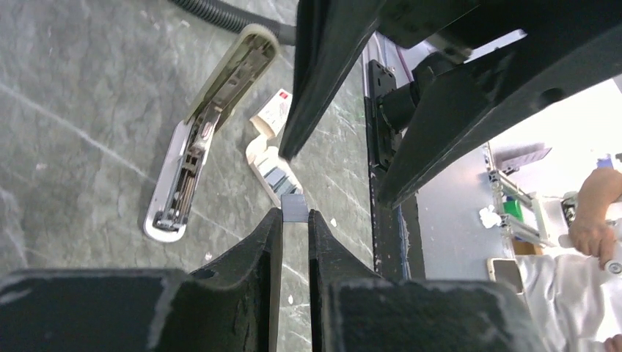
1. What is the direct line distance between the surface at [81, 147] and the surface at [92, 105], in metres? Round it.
0.03
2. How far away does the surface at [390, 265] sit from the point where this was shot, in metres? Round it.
0.43
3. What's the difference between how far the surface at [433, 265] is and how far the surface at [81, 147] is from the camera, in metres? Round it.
0.28
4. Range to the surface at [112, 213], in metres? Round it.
0.23
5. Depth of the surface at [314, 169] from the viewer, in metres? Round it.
0.38
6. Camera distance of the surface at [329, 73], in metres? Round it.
0.11
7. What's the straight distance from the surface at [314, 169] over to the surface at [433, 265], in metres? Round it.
0.27
